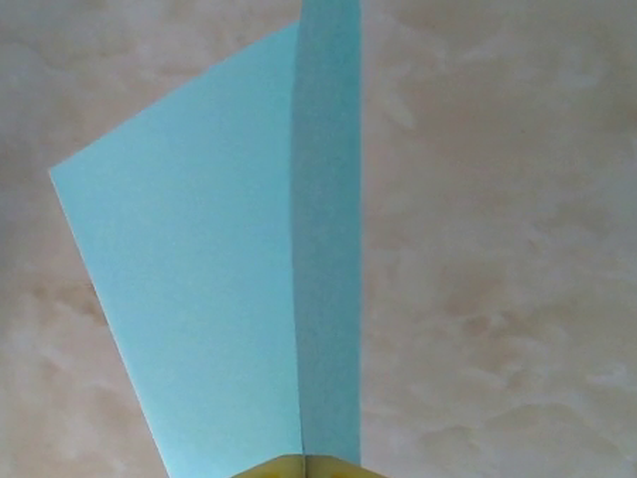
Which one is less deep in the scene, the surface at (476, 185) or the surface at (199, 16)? surface at (476, 185)
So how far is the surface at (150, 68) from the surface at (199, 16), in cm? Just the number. 3.3
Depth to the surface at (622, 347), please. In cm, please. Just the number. 18.5
